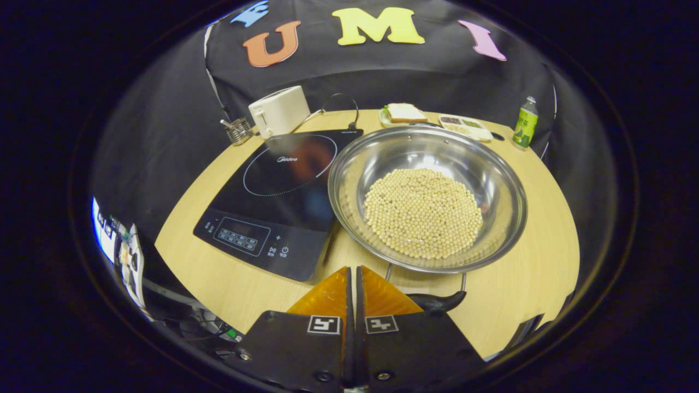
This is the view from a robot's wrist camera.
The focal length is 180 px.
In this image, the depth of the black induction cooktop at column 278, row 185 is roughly 28 cm.
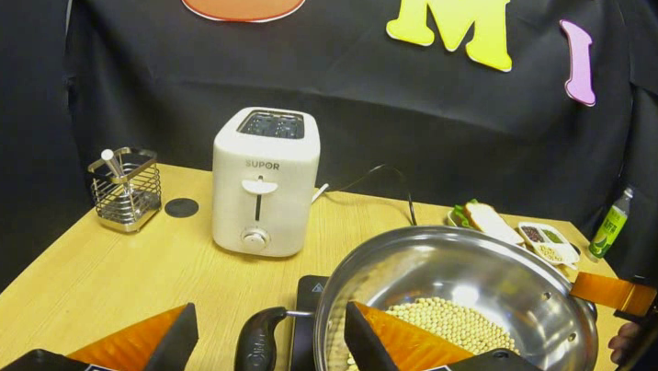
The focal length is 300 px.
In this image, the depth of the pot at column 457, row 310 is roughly 26 cm.
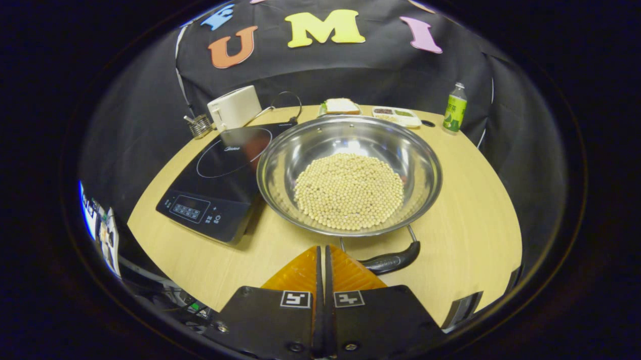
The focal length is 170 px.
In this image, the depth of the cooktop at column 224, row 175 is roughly 27 cm.
